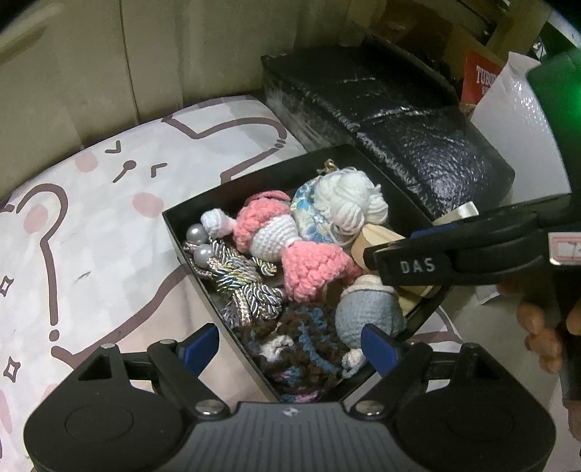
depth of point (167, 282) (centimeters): 22.3
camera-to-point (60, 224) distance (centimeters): 22.6
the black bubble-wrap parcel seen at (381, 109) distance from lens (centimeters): 27.3
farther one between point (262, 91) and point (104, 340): point (262, 91)
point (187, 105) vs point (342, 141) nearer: point (342, 141)
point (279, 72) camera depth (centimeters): 29.6
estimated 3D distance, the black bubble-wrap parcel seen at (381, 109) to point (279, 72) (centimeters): 14.4
